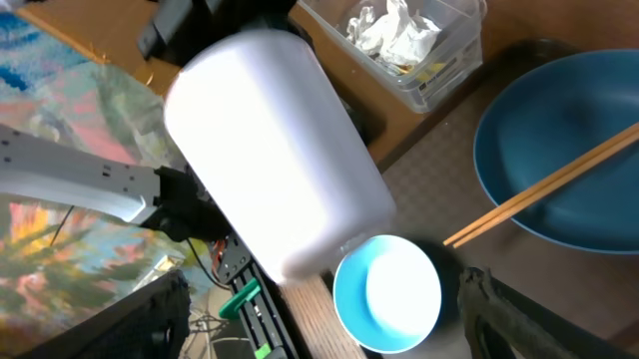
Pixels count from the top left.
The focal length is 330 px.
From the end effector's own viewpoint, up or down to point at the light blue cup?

Camera frame says down.

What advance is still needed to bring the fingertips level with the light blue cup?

Estimated 21.7 centimetres.

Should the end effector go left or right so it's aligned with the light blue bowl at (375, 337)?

Right, as far as I can tell.

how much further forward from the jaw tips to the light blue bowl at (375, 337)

17.7 centimetres forward.

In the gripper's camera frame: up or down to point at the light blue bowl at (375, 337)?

Shift down.

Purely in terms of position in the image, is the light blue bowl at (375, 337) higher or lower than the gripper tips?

The light blue bowl at (375, 337) is lower in the image.

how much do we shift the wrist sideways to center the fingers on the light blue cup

Should be 8.2 centimetres to the right.

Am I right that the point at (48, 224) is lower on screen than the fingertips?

No.

